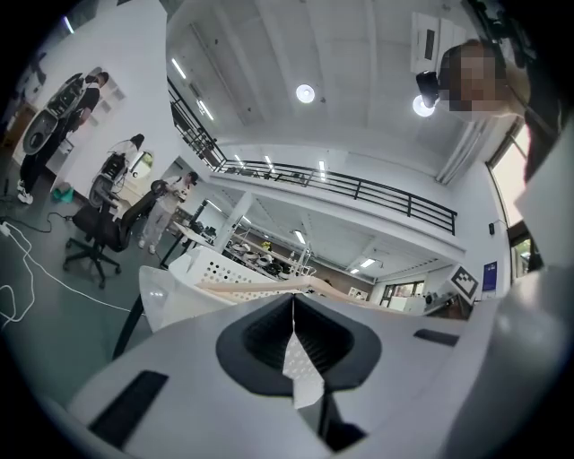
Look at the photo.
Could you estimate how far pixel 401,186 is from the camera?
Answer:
3.057 m
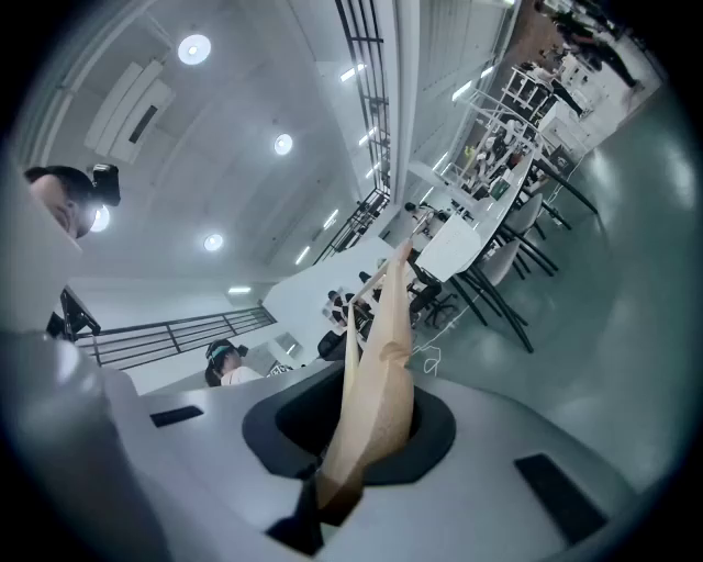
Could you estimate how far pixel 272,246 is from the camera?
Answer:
6.449 m
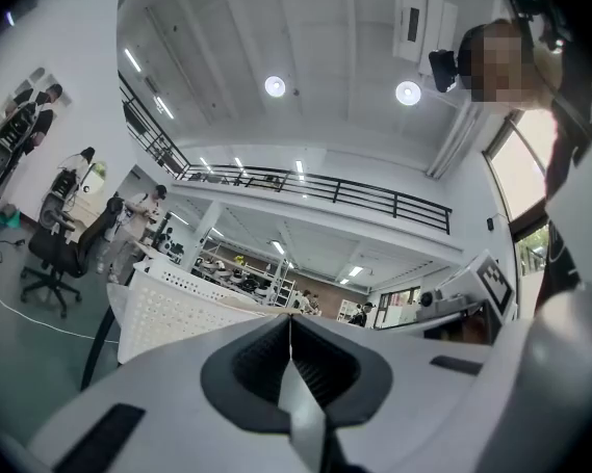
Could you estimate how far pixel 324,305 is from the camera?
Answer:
6.245 m
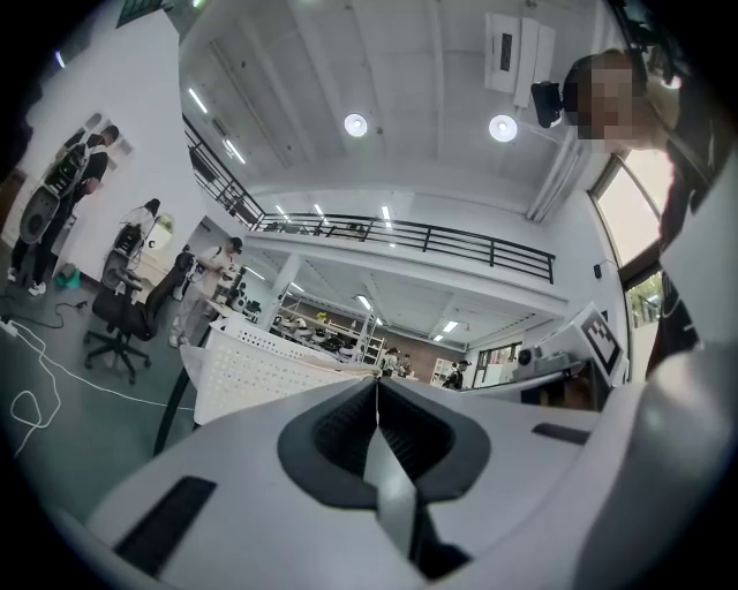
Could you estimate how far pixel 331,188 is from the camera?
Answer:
4.572 m
